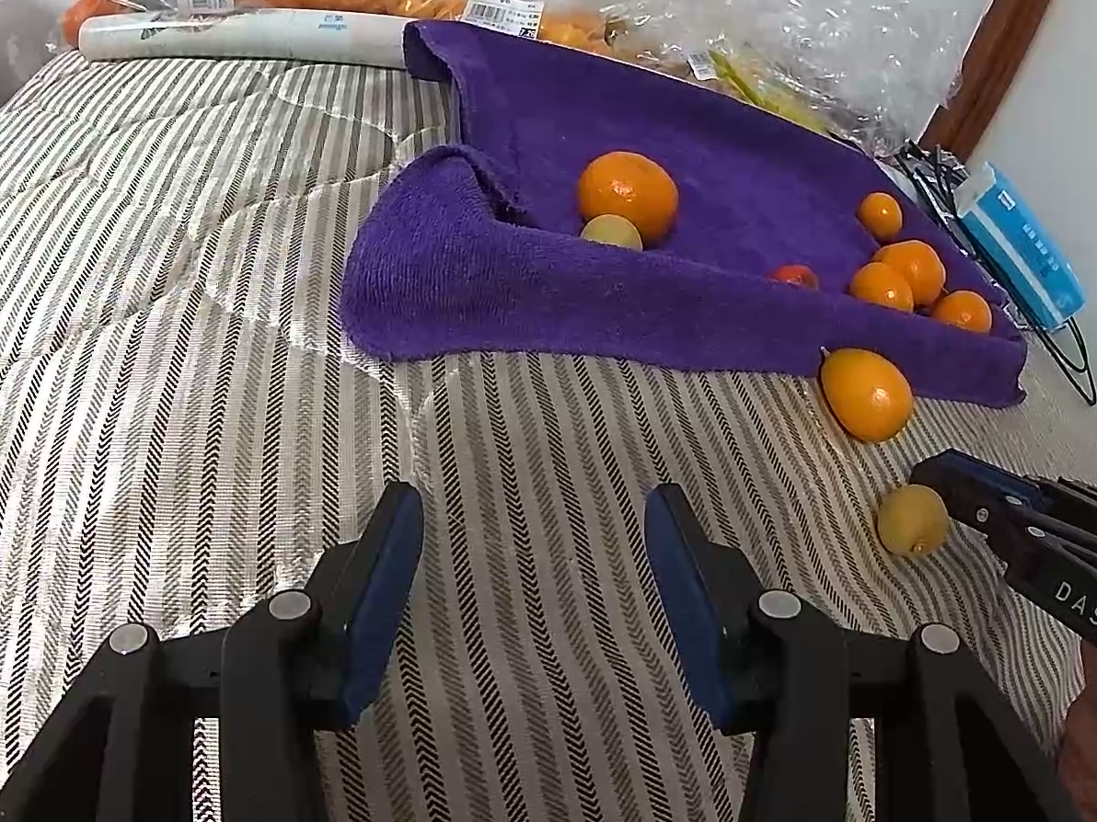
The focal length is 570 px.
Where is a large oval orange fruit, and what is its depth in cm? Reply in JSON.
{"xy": [627, 185], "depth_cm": 21.2}
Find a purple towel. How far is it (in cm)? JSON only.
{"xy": [468, 256], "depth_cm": 15.5}
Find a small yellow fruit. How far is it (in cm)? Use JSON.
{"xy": [913, 512], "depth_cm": 15.6}
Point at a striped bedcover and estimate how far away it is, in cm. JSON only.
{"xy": [95, 401], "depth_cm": 12.3}
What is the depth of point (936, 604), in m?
0.151
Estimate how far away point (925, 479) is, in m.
0.180
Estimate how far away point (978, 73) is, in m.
0.518
